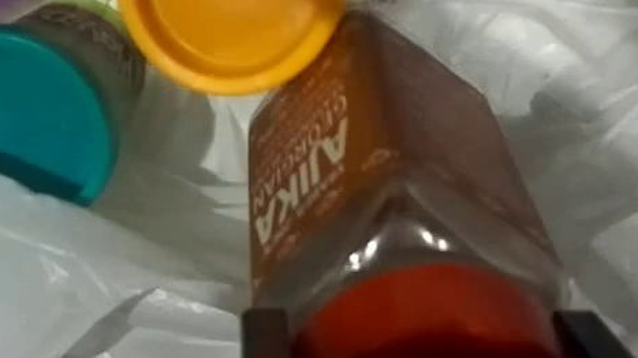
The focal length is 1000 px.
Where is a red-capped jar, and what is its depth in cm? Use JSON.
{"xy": [409, 272], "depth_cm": 15.3}
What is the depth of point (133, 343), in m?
0.275
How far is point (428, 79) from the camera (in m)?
0.211
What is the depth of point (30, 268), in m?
0.237
